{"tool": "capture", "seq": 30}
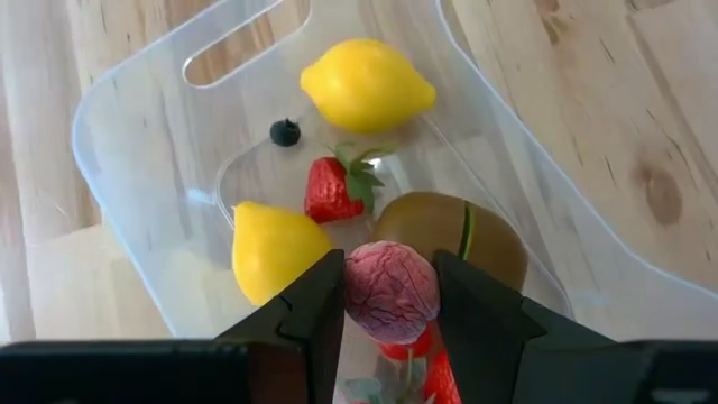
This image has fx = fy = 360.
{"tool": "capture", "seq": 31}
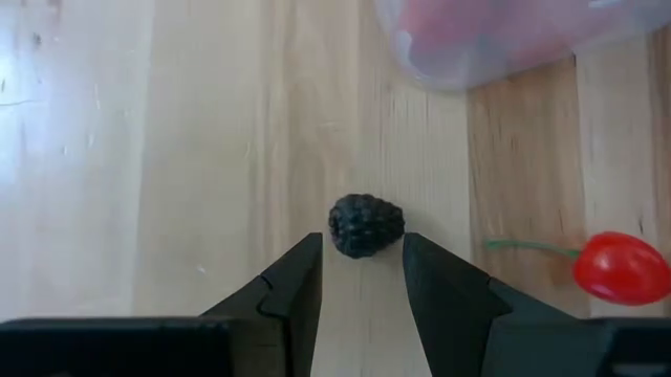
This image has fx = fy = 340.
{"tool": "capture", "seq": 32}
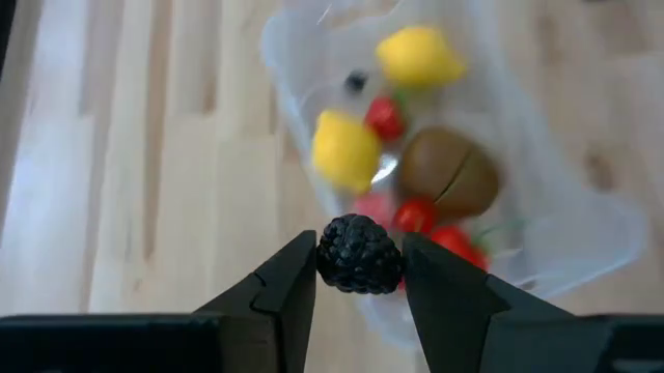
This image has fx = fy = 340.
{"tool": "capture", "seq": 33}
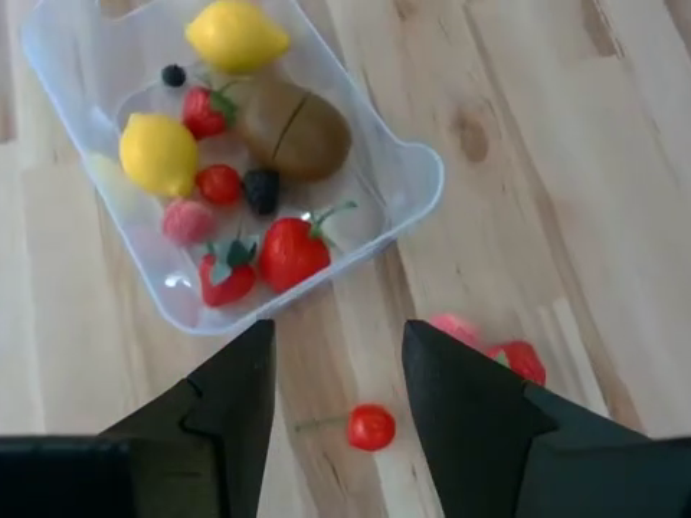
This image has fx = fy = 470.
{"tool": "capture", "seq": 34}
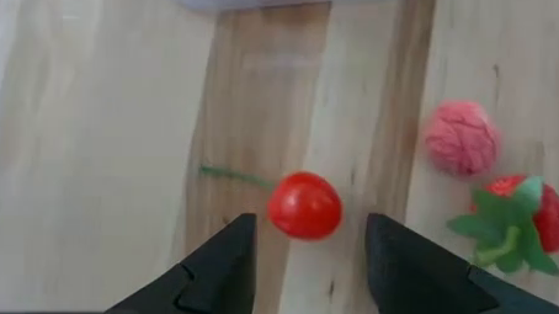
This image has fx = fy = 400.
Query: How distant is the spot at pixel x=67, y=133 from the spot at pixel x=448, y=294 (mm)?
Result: They're about 136 mm apart.
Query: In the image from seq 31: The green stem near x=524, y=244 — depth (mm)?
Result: I'd say 126 mm.
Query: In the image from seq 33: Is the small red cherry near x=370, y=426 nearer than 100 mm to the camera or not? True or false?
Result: False.
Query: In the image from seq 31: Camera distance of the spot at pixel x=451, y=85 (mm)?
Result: About 134 mm from the camera.
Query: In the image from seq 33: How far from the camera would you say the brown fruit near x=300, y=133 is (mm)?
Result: Approximately 245 mm.
